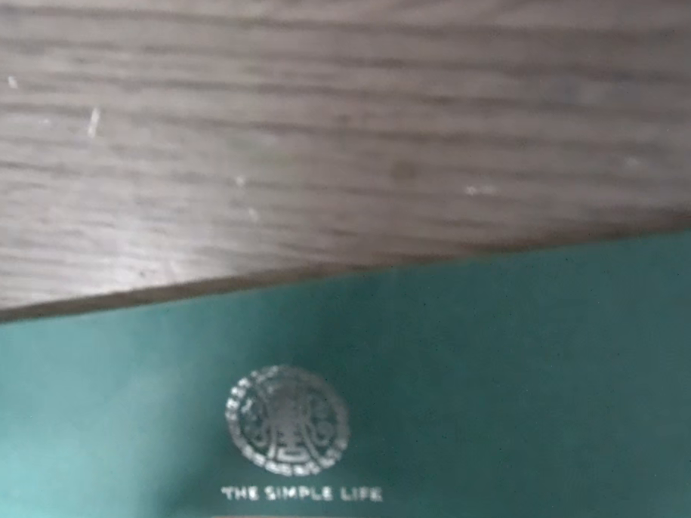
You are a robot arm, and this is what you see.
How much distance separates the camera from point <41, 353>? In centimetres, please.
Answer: 8.0 centimetres
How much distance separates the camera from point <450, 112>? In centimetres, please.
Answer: 6.5 centimetres
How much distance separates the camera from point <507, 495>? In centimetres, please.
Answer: 8.3 centimetres
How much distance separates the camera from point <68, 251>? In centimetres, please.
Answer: 7.4 centimetres
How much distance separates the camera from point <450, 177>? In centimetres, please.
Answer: 6.7 centimetres
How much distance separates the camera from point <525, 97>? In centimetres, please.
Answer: 6.4 centimetres
